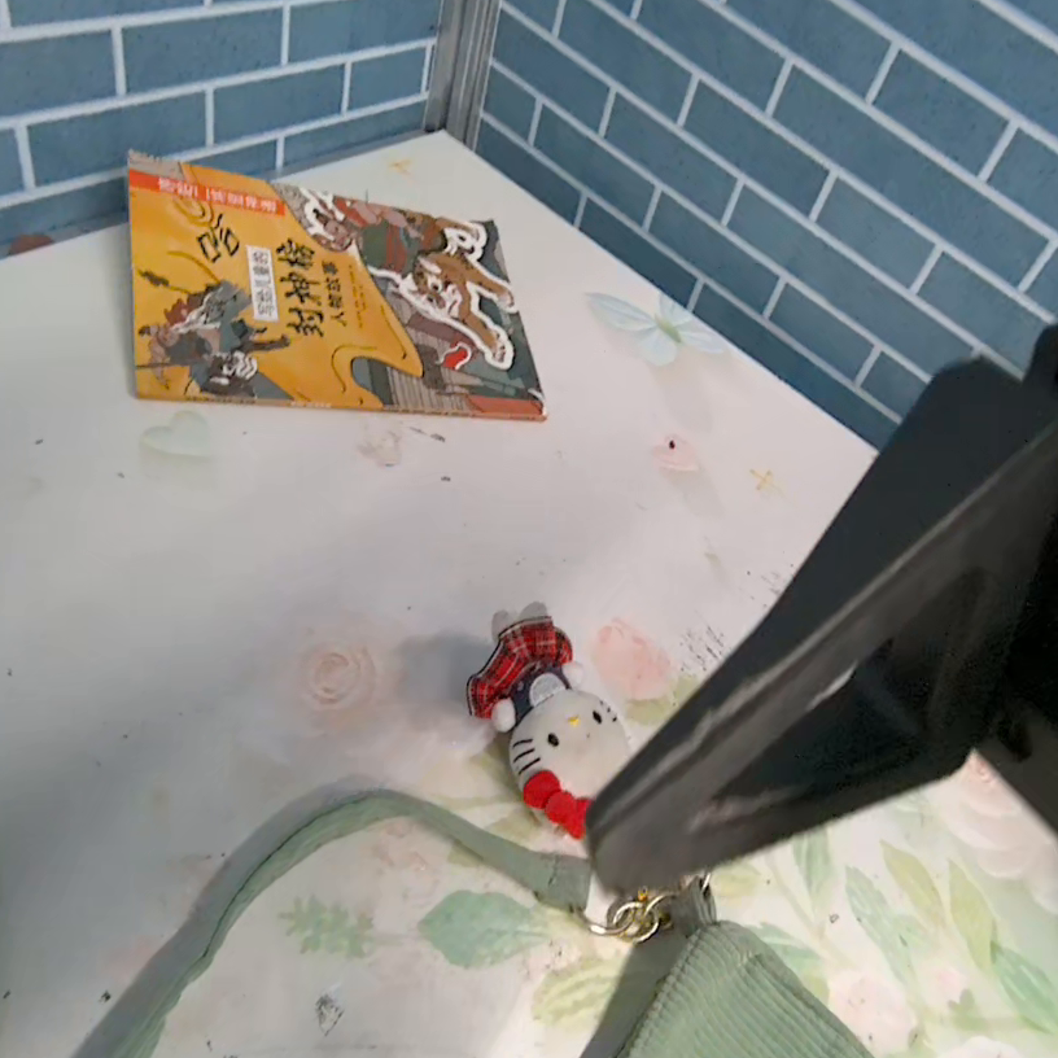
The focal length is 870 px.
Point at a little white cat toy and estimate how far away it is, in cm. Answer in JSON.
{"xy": [534, 696], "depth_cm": 39.5}
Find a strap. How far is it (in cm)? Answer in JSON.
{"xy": [552, 874], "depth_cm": 37.9}
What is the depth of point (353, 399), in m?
0.498
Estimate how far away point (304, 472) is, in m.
0.459
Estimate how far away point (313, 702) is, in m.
0.388
